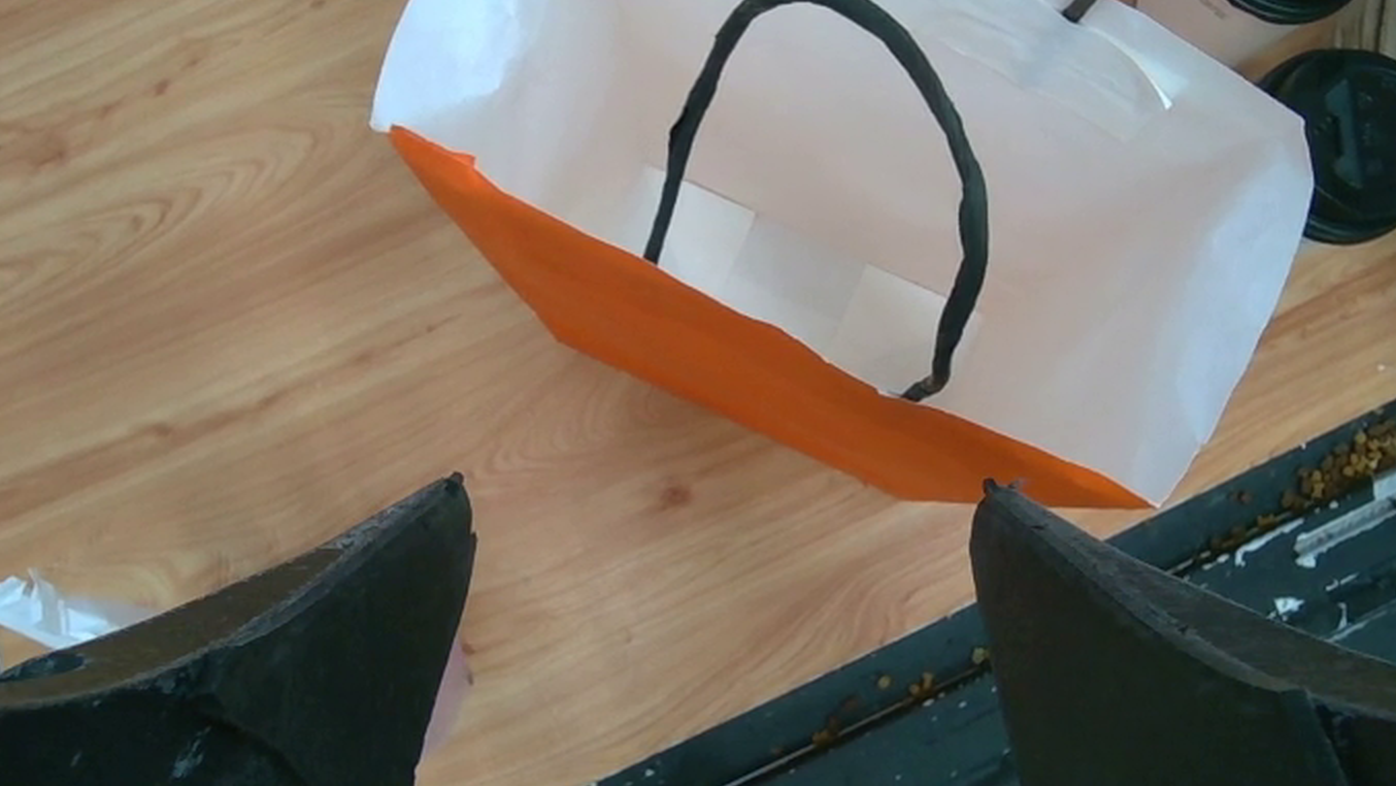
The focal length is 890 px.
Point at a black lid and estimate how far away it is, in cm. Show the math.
Position in the image: (1366, 106)
Edges: (1338, 50), (1390, 230)
Size in the image = sqrt((1390 - 1338)^2 + (230 - 50)^2) = 187 px
Actual size ≈ 8.4 cm
Distance = focal length * actual size / size in the image = 890 * 8.4 / 187 = 40.0 cm
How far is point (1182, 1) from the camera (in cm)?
43.8
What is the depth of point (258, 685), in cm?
8.0
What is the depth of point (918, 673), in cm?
47.9
